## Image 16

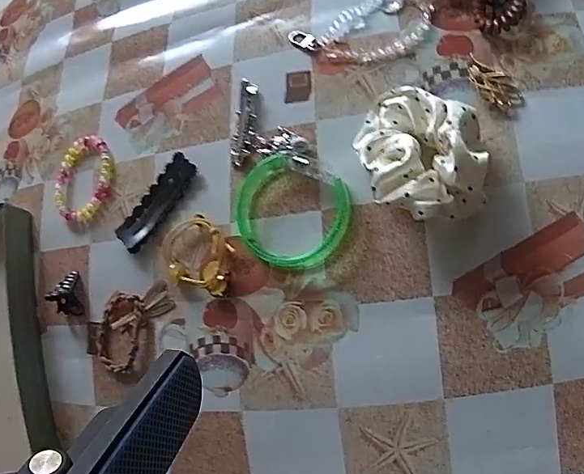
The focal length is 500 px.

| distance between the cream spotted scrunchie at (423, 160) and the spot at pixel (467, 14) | 13.0cm |
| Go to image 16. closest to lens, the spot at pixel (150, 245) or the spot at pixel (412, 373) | the spot at pixel (412, 373) |
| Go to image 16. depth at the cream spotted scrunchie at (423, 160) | 28.7cm |
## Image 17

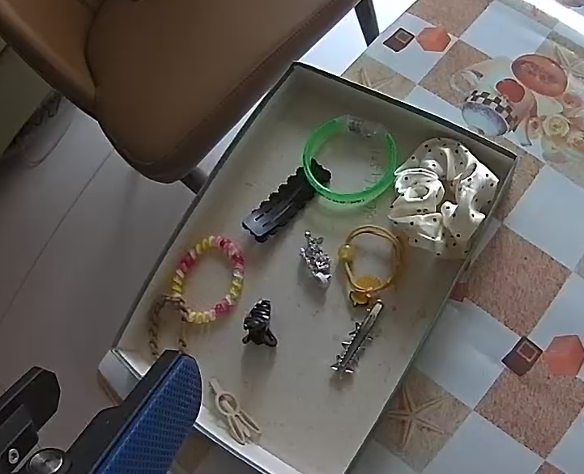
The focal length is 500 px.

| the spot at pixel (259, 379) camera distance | 37.7cm |
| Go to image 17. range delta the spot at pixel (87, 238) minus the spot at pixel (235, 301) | 81.7cm |
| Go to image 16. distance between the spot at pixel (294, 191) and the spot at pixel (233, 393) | 14.3cm |
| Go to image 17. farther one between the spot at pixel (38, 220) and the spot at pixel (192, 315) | the spot at pixel (38, 220) |
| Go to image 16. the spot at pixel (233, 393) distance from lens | 32.4cm |
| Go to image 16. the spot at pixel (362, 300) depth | 30.8cm |
